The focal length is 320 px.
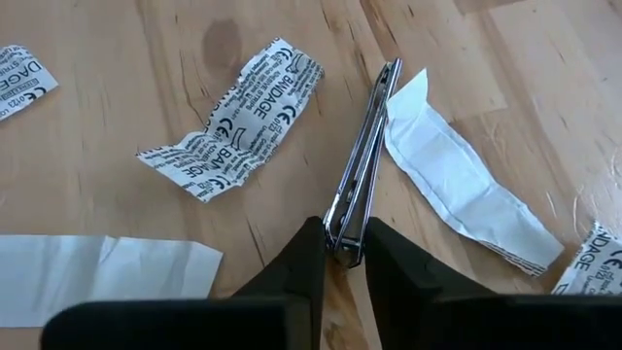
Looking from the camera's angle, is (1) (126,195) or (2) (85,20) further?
(2) (85,20)

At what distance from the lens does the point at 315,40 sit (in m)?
0.136

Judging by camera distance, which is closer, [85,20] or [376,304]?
[376,304]

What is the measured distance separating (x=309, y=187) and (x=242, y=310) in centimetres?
8.3

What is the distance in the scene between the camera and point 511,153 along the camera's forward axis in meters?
0.125

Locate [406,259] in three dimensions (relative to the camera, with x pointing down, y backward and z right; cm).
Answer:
(1.9, -7.3, 2.1)

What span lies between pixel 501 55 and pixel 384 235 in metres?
0.107

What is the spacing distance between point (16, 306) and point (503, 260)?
16.2 centimetres

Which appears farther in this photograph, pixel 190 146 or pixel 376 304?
pixel 190 146

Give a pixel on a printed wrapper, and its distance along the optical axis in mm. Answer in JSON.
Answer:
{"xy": [238, 122], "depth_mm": 117}

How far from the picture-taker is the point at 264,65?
0.404ft

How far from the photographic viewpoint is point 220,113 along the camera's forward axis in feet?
0.386

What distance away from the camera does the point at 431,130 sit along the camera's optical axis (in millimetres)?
123

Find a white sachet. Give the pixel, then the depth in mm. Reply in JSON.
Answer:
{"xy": [462, 185], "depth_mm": 117}

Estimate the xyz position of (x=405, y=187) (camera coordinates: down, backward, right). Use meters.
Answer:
(0.004, -0.118, 0.033)

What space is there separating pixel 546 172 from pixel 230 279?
0.411 feet

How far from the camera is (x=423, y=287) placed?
0.200 ft

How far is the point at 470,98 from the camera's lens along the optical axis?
131 millimetres

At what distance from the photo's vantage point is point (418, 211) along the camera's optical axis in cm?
11.5
